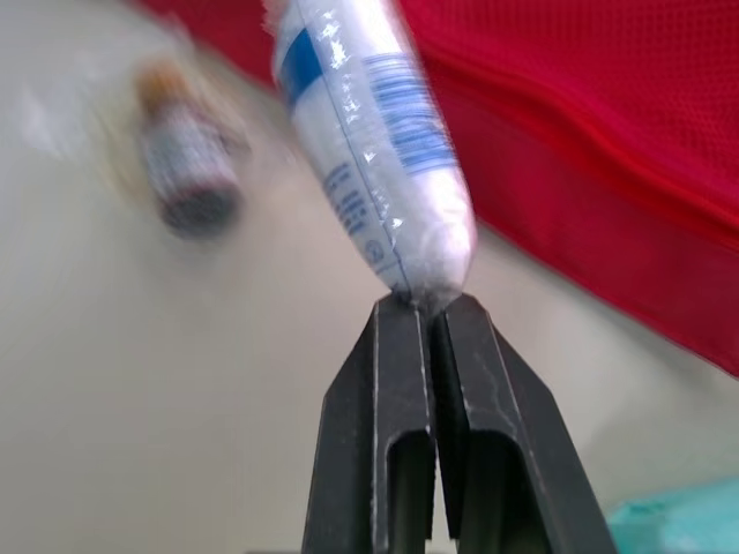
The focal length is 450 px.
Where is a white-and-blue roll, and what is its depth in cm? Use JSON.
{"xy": [371, 127], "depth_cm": 8.7}
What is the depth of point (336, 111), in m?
0.09
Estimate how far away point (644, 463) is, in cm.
13.1
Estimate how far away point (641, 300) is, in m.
0.15
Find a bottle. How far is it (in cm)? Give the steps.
Location: (191, 172)
Opposite edges: (146, 161), (224, 139)
Apparent span = √((224 − 146)² + (161 − 139)²) = 81 px
True span ≈ 3.1 cm
Distance from the camera = focal length × true span ÷ apparent span = 450 × 3.1 ÷ 81 = 17.2 cm
